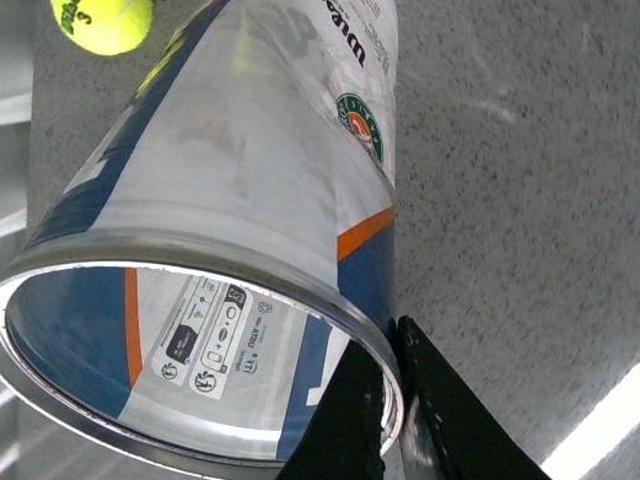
depth of point (x=251, y=255) (metres) = 0.07
the can at (x=263, y=143) camera range (metres) = 0.08
depth of point (x=12, y=375) (metres) = 0.09
point (x=399, y=332) depth from viewpoint (metres) = 0.09
point (x=555, y=330) range from camera (metres) = 0.34
point (x=143, y=448)-point (x=375, y=361) closer to camera = point (x=375, y=361)
